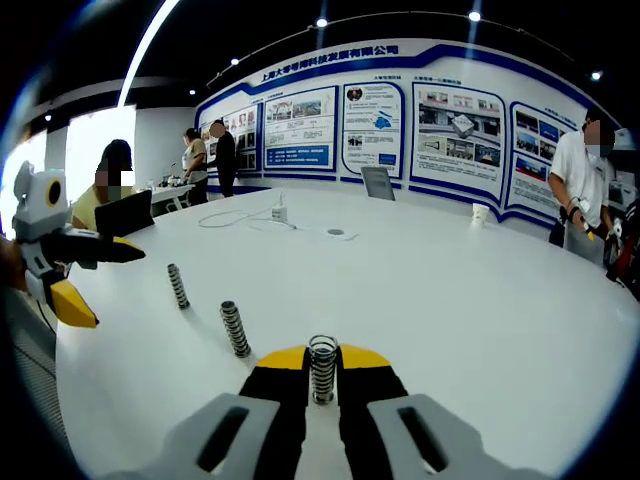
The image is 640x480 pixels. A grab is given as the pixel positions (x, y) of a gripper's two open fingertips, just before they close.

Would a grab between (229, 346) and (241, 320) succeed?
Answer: Yes

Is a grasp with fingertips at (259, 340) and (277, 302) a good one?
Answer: No

